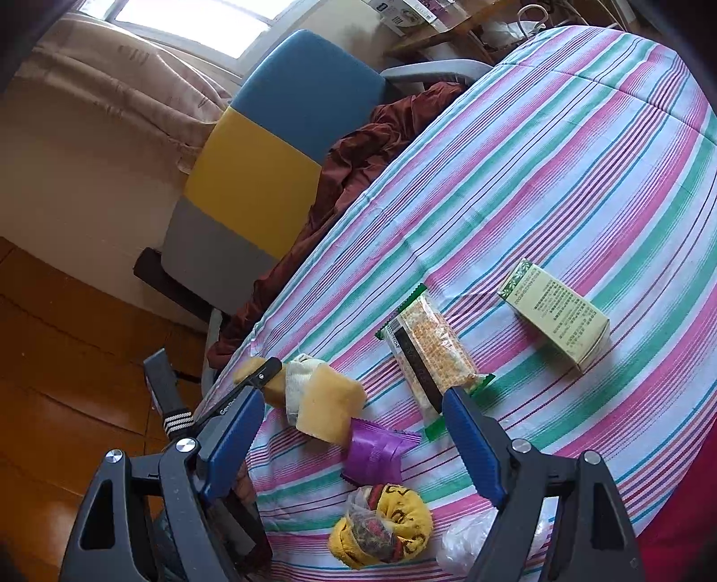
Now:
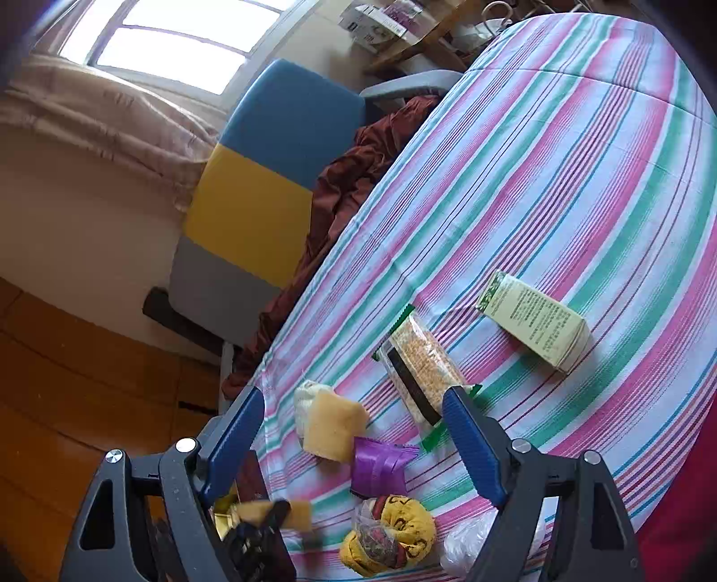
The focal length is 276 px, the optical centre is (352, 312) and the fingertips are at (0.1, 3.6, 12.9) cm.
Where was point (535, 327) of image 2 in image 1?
[560, 321]
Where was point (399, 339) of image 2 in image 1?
[408, 319]
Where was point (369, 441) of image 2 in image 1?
[367, 424]
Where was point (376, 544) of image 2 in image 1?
[371, 536]
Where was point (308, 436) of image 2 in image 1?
[303, 414]
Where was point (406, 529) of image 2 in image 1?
[405, 522]
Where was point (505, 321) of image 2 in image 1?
[529, 311]
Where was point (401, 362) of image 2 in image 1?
[409, 343]
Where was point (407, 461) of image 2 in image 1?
[407, 449]
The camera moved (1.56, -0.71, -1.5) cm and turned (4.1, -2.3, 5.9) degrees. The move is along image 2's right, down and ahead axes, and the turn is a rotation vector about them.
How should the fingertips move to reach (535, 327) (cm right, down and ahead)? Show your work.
Match in image 1: (560, 321)
Lens distortion: too large to triangulate
Estimated depth ~ 12.8 cm
Right of the camera ~ 10.1 cm
Down from the camera ~ 0.8 cm
Offset = (right, down, depth) - fingertips = (10.1, 0.8, 12.8) - (0.1, 3.6, 12.9) = (10.0, -2.8, -0.1) cm
Would closing now pinch that exact spot? no
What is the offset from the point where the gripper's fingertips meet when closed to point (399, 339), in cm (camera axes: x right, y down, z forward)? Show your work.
Match in image 1: (408, 319)
Lens distortion: small
With the camera's turn undone = (408, 319) rotated by (-4.1, 2.3, -5.9) degrees = (421, 332)
Parallax in x = 421 - 399 = 22 px
Pixels from centre = 421 - 352 = 69 px
Depth = (focal length * move right - pixels from centre * move ahead) / parallax = (276 * 1.56 - 69 * (-1.5)) / 22 = (430.56 - (-103.5)) / 22 = 534.06 / 22 = 24.3 cm
Right of the camera = (x - centre x) * depth / focal length = (399 - 352) * 24.3 / 276 = 4.1 cm
Down from the camera = (y - centre y) * depth / focal length = (339 - 312) * 24.3 / 276 = 2.4 cm
Offset = (right, down, depth) - fingertips = (4.1, 2.4, 24.3) - (0.1, 3.6, 12.9) = (4.0, -1.2, 11.4) cm
Would closing now pinch that exact spot? no
